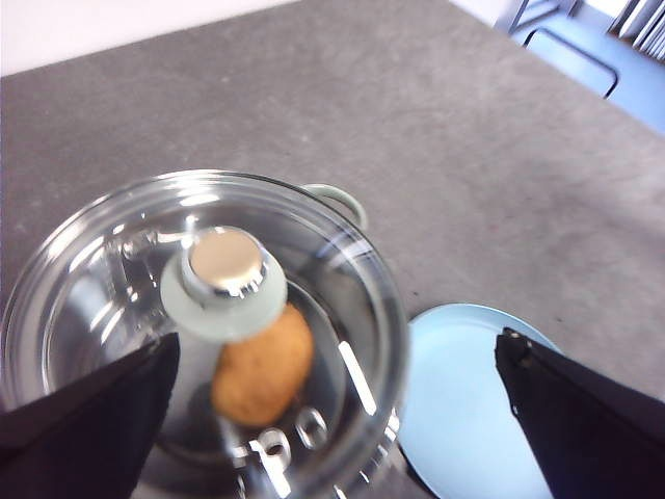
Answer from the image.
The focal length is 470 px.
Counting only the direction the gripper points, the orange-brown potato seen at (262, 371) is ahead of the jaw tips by 15.2 cm.
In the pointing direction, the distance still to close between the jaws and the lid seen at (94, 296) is 17.7 cm.
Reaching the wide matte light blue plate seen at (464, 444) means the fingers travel 11.0 cm right, 23.5 cm down and 21.6 cm forward.
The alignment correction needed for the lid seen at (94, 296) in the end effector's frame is 16.8 cm left and 7.2 cm down.
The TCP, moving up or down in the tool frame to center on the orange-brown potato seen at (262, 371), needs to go 11.5 cm down.
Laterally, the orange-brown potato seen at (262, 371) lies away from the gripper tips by 5.2 cm left.
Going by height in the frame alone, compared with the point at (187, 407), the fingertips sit higher.
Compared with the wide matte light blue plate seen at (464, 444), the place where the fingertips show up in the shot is higher.
